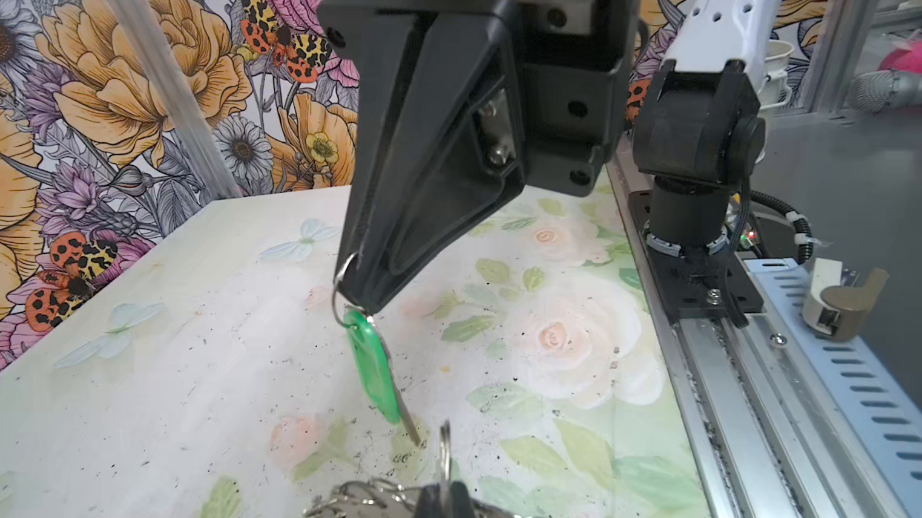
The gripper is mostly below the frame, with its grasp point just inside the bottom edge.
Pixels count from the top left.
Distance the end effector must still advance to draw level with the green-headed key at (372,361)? About 40 millimeters.
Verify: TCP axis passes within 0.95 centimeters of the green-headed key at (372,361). no
